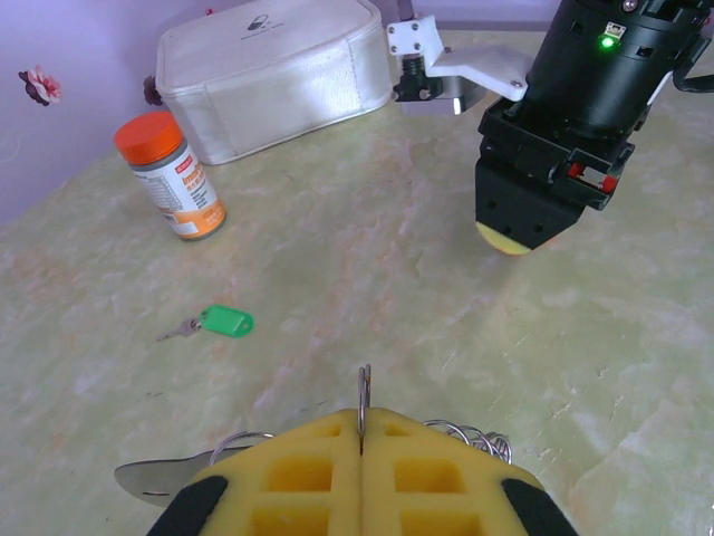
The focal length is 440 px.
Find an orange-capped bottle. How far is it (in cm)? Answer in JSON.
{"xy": [171, 174], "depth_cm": 36.4}
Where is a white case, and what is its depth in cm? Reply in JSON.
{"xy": [269, 57], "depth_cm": 45.5}
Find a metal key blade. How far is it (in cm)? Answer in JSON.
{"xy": [154, 479], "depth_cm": 26.8}
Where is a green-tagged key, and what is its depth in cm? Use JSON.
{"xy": [225, 322], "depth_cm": 33.6}
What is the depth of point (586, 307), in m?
0.286
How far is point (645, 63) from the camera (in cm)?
17.8
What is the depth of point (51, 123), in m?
0.552
